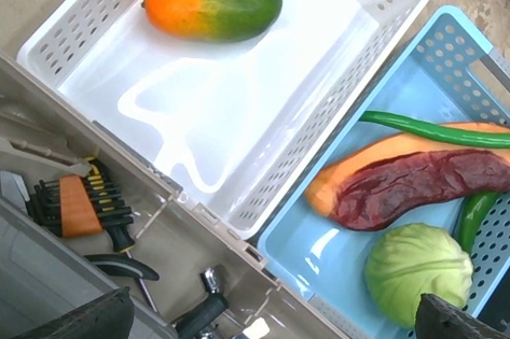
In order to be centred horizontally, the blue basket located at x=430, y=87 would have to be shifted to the left.
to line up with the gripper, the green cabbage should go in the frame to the left.
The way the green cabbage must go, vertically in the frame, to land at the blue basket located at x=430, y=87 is up.
